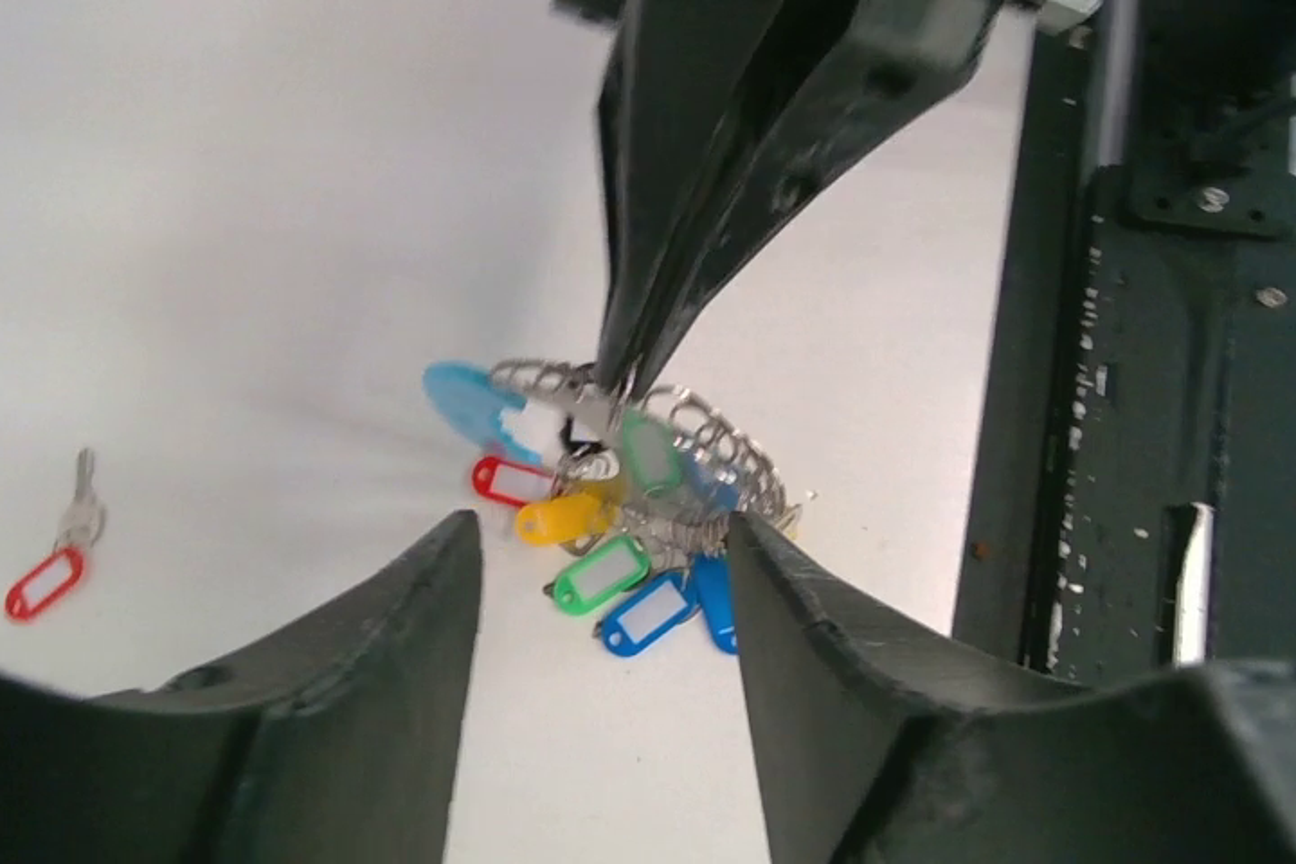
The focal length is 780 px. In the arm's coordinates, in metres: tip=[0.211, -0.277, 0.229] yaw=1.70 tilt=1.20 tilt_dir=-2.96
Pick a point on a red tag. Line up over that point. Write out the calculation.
Red tag: pixel (515, 485)
Where the gripper would land: (679, 623)
Gap right in the picture ≈ -0.077 m
Gap up in the picture ≈ 0.067 m
Picture right, in the arm's axes = (cos(yaw), sin(yaw)) = (cos(1.70), sin(1.70)) = (-0.129, 0.992)
Picture up, in the arm's axes = (-sin(yaw), cos(yaw)) = (-0.992, -0.129)
Move = gap right × picture right + gap up × picture up = -0.077 × (-0.129, 0.992) + 0.067 × (-0.992, -0.129) = (-0.057, -0.085) m
Goal = tip + move = (0.211, -0.277) + (-0.057, -0.085) = (0.154, -0.362) m
Distance to move = √((-0.057)² + (-0.085)²) = 0.102 m
Lined up before moving (within 0.02 m)? 0.102 ≥ 0.02, so no
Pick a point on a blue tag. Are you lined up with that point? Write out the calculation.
Blue tag: pixel (711, 589)
Where the gripper would land: (679, 623)
Gap right in the picture ≈ 0.016 m
Gap up in the picture ≈ 0.014 m
Picture right, in the arm's axes = (cos(yaw), sin(yaw)) = (cos(1.70), sin(1.70)) = (-0.129, 0.992)
Picture up, in the arm's axes = (-sin(yaw), cos(yaw)) = (-0.992, -0.129)
Move = gap right × picture right + gap up × picture up = 0.016 × (-0.129, 0.992) + 0.014 × (-0.992, -0.129) = (-0.016, 0.014) m
Goal = tip + move = (0.211, -0.277) + (-0.016, 0.014) = (0.195, -0.263) m
Distance to move = √((-0.016)² + 0.014²) = 0.021 m
Lined up (within 0.02 m)? 0.021 ≥ 0.02, so no
